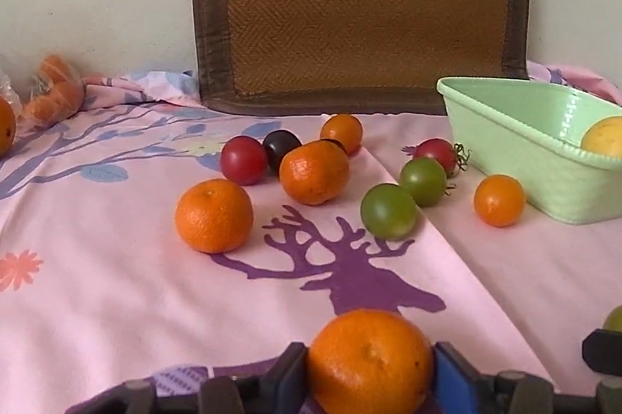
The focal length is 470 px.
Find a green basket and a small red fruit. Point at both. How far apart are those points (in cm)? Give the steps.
Green basket: at (523, 130), depth: about 26.2 cm
Small red fruit: at (243, 156), depth: about 26.7 cm
Offset across the image: about 16.5 cm
Depth offset = 26.7 - 26.2 = 0.5 cm
Straight-line distance = sqrt(offset across the image^2 + depth offset^2) = sqrt(16.5^2 + 0.5^2) = 16.5 cm
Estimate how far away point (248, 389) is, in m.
0.105
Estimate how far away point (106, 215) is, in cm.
23.4
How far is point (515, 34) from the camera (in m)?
0.522
